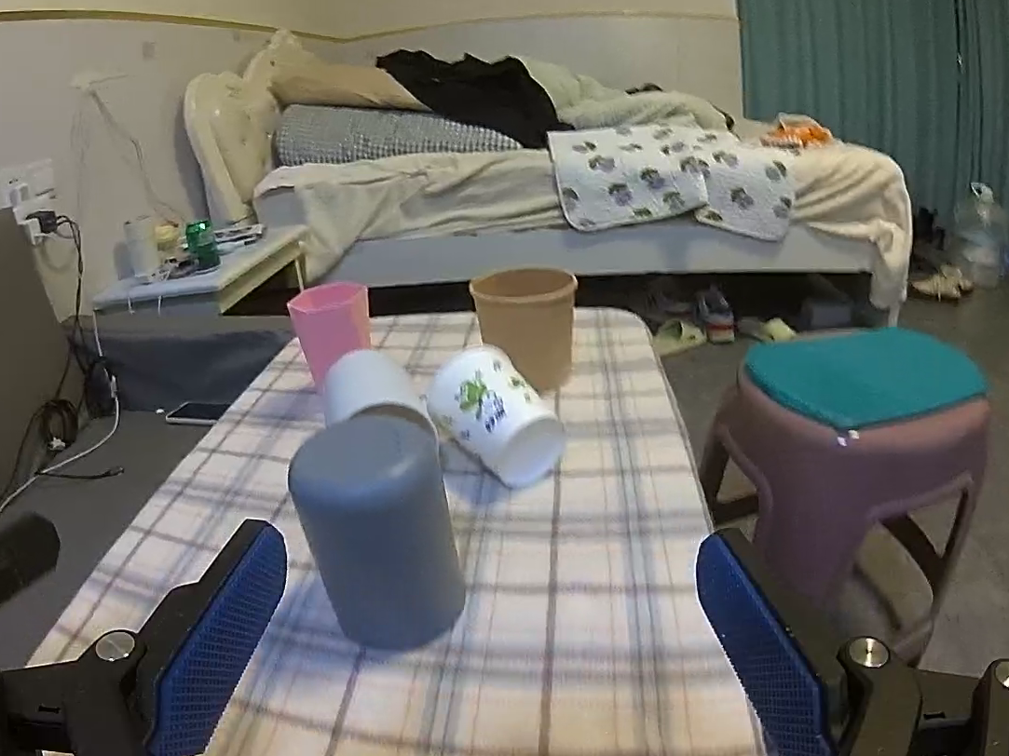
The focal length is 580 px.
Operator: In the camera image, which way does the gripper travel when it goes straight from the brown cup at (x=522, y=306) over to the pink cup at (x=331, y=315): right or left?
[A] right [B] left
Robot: B
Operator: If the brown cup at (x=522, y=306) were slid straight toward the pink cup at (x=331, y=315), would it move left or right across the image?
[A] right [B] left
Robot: B
